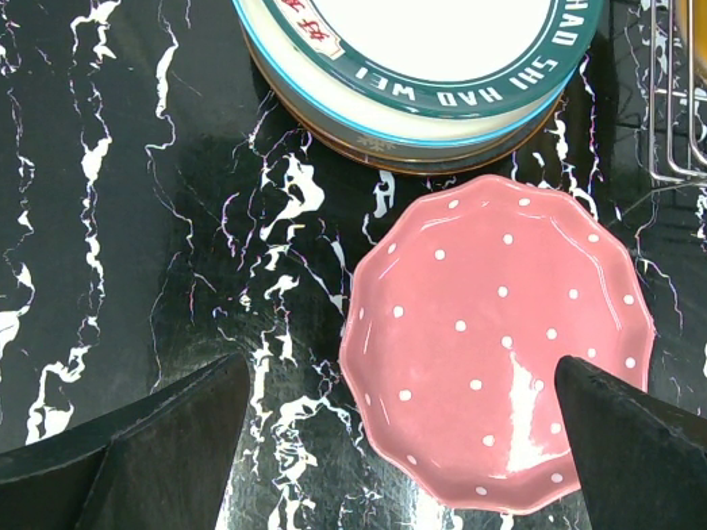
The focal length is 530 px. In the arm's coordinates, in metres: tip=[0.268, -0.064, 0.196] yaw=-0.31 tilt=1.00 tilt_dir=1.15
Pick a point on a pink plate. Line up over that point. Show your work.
Pink plate: pixel (499, 335)
Where the gripper would land: (362, 367)
Error right in the image ~ 0.085 m
Error up in the image ~ 0.021 m
Image right, in the arm's axes = (cos(yaw), sin(yaw)) = (cos(-0.31), sin(-0.31)) = (0.952, -0.305)
Image up, in the arm's axes = (-sin(yaw), cos(yaw)) = (0.305, 0.952)
Move = error right * image right + error up * image up = 0.085 * (0.952, -0.305) + 0.021 * (0.305, 0.952) = (0.087, -0.006) m
Target = tip + move = (0.268, -0.064) + (0.087, -0.006) = (0.355, -0.070) m
Length of the move = sqrt(0.087**2 + (-0.006)**2) = 0.087 m
Lined up before the move (within 0.02 m)? 0.087 >= 0.02, so no
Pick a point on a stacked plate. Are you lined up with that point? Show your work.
Stacked plate: pixel (425, 6)
Where the gripper would land: (362, 367)
Error right in the image ~ 0.025 m
Error up in the image ~ 0.194 m
Image right, in the arm's axes = (cos(yaw), sin(yaw)) = (cos(-0.31), sin(-0.31)) = (0.952, -0.305)
Image up, in the arm's axes = (-sin(yaw), cos(yaw)) = (0.305, 0.952)
Move = error right * image right + error up * image up = 0.025 * (0.952, -0.305) + 0.194 * (0.305, 0.952) = (0.083, 0.177) m
Target = tip + move = (0.268, -0.064) + (0.083, 0.177) = (0.351, 0.113) m
Length of the move = sqrt(0.083**2 + 0.177**2) = 0.195 m
Lined up (within 0.02 m)? 0.195 >= 0.02, so no
